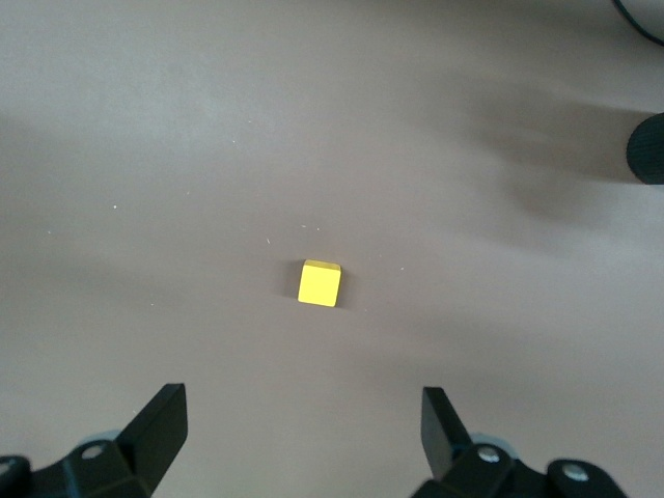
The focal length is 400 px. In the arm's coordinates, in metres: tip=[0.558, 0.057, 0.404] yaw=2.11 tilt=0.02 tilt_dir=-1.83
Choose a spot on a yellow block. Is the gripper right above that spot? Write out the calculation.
Yellow block: at (322, 277)
Going straight down, the gripper lands at: (326, 267)
Offset right in the image ≈ -0.006 m
Offset up in the image ≈ -0.013 m
Image right, in the arm's axes = (cos(yaw), sin(yaw)) = (cos(2.11), sin(2.11)) = (-0.513, 0.858)
Image up, in the arm's axes = (-sin(yaw), cos(yaw)) = (-0.858, -0.513)
Move = offset right × image right + offset up × image up = -0.006 × (-0.513, 0.858) + (-0.013) × (-0.858, -0.513) = (0.014, 0.002) m
New position = tip + move = (0.558, 0.057) + (0.014, 0.002) = (0.572, 0.059) m
Distance to move = √(0.014² + 0.002²) = 0.014 m
Lined up (within 0.02 m)? 0.014 < 0.02, so yes
